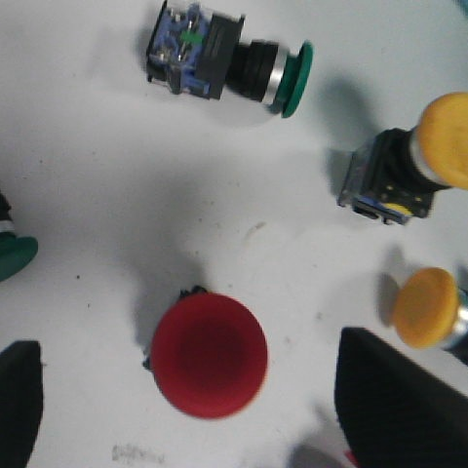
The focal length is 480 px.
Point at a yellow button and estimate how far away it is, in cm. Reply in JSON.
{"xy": [465, 132], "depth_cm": 18.1}
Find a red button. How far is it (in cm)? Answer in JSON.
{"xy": [209, 345], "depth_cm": 15.4}
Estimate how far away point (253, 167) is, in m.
0.254
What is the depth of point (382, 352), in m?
0.094
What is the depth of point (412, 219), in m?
0.259
